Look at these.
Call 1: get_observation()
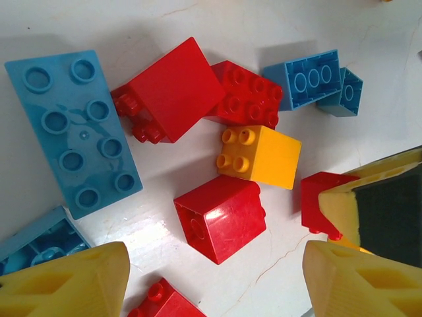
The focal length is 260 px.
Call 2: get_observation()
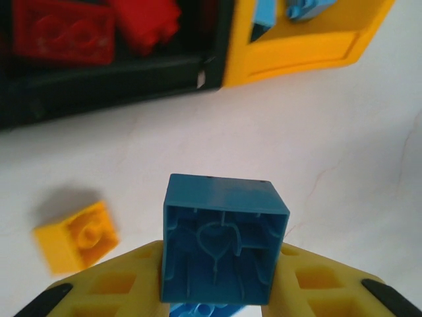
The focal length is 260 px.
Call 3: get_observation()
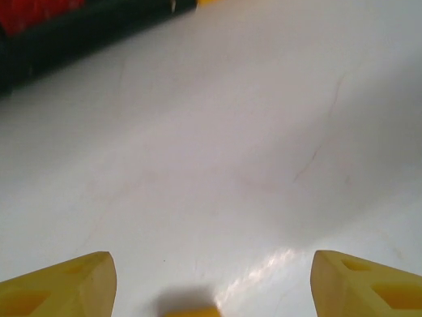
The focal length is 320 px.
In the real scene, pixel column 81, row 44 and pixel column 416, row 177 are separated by 10.7 in, point to point.
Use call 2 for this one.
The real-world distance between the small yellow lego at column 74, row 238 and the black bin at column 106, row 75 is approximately 3.6 in.
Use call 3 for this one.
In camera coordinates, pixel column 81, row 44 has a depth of 7.0 in.
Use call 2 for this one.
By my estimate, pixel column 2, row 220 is 6.2 in from the camera.
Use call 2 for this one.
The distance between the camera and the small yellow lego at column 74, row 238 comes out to 5.7 in.
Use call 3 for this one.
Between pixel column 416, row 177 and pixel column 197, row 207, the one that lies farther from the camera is pixel column 416, row 177.
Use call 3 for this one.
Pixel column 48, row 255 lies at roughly 8.1 in from the camera.
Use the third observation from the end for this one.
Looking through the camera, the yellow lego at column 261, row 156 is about 5.8 in away.
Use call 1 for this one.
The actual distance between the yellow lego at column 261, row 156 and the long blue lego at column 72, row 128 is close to 3.7 in.
